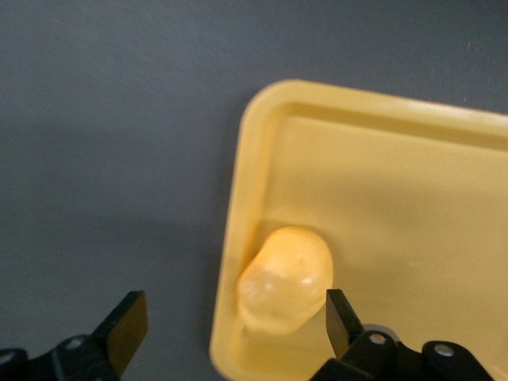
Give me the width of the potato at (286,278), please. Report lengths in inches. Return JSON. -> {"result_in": 2.5}
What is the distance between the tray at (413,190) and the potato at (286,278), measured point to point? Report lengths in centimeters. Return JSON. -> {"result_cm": 12.7}
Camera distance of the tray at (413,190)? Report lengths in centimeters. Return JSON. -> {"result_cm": 25.0}
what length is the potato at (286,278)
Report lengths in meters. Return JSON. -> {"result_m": 0.093}
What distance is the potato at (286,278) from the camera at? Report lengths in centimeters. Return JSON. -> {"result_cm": 22.4}
